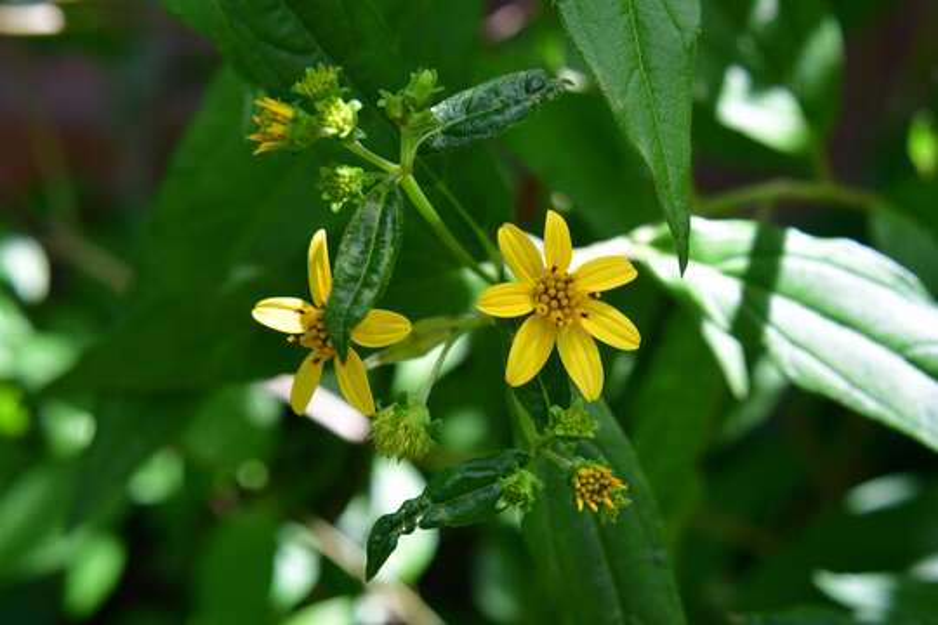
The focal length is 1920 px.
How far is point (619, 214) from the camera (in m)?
0.424
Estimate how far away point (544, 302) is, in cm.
32.3
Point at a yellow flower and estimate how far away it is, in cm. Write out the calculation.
Location: (558, 306)
Opposite edges: (511, 224), (598, 396)
Size in pixels = √((598 − 511)² + (396 − 224)²) = 193 px
True size ≈ 3.3 cm
Distance from the camera = focal length × true size / size in pixels = 1920 × 3.3 / 193 = 32.8 cm
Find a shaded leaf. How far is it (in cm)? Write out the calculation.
Location: (445, 504)
Opposite edges: (367, 551), (525, 453)
Size in pixels = √((525 − 367)² + (551 − 453)²) = 186 px
True size ≈ 3.0 cm
Distance from the camera = focal length × true size / size in pixels = 1920 × 3.0 / 186 = 31.0 cm
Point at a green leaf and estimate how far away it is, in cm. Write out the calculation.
Location: (363, 264)
Opposite edges: (339, 356), (391, 188)
Size in pixels = √((391 − 339)² + (356 − 188)²) = 176 px
True size ≈ 2.8 cm
Distance from the camera = focal length × true size / size in pixels = 1920 × 2.8 / 176 = 30.5 cm
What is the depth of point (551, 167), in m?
0.427
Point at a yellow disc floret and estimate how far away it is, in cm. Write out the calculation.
Location: (598, 488)
Opposite edges: (575, 469), (622, 507)
Size in pixels = √((622 − 575)² + (507 − 469)²) = 60 px
True size ≈ 1.0 cm
Distance from the camera = focal length × true size / size in pixels = 1920 × 1.0 / 60 = 32.0 cm
